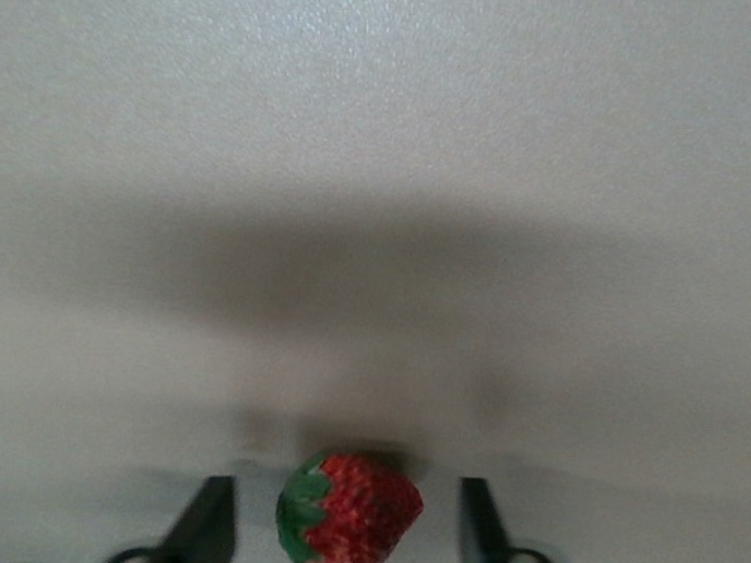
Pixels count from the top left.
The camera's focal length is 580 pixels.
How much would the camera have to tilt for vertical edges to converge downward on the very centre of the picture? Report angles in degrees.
15 degrees.
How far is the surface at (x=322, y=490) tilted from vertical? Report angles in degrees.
37 degrees.
